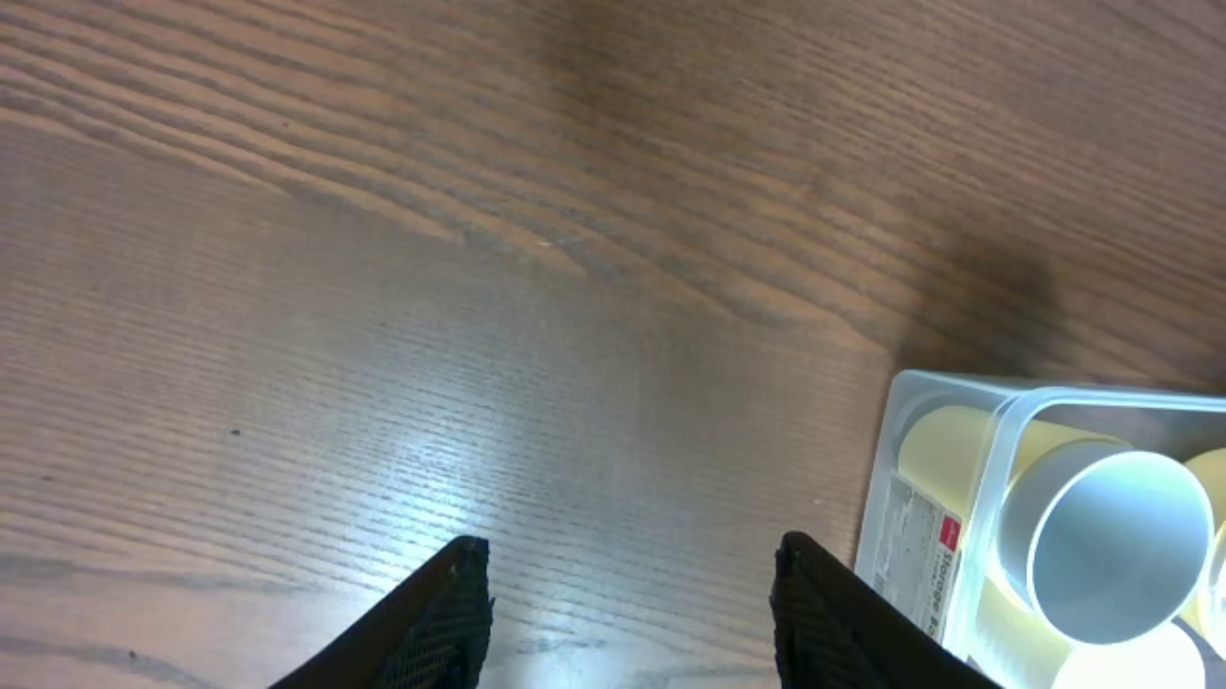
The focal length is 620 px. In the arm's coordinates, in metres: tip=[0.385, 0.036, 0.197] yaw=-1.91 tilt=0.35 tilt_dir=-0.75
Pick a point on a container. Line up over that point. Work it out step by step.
Container: at (926, 557)
Going straight down, the gripper lands at: (553, 358)
Gap right in the picture: about 0.152 m
Gap up in the picture: about -0.077 m
Picture right, in the arm's axes = (cos(yaw), sin(yaw)) = (cos(-1.91), sin(-1.91)) = (-0.333, -0.943)
Picture up, in the arm's axes = (-sin(yaw), cos(yaw)) = (0.943, -0.333)
Move = gap right * picture right + gap up * picture up = 0.152 * (-0.333, -0.943) + (-0.077) * (0.943, -0.333) = (-0.123, -0.118) m
Goal = tip + move = (0.385, 0.036) + (-0.123, -0.118) = (0.262, -0.082) m
Length of the move = sqrt((-0.123)^2 + (-0.118)^2) = 0.170 m
Lined up before the move (within 0.02 m)? 0.170 >= 0.02, so no
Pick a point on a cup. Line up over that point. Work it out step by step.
Cup: at (1104, 536)
Going straight down, the gripper lands at: (553, 358)
Gap right in the picture: about 0.213 m
Gap up in the picture: about -0.060 m
Picture right, in the arm's axes = (cos(yaw), sin(yaw)) = (cos(-1.91), sin(-1.91)) = (-0.333, -0.943)
Picture up, in the arm's axes = (-sin(yaw), cos(yaw)) = (0.943, -0.333)
Move = gap right * picture right + gap up * picture up = 0.213 * (-0.333, -0.943) + (-0.060) * (0.943, -0.333) = (-0.128, -0.181) m
Goal = tip + move = (0.385, 0.036) + (-0.128, -0.181) = (0.257, -0.145) m
Length of the move = sqrt((-0.128)^2 + (-0.181)^2) = 0.222 m
Lined up before the move (within 0.02 m)? 0.222 >= 0.02, so no
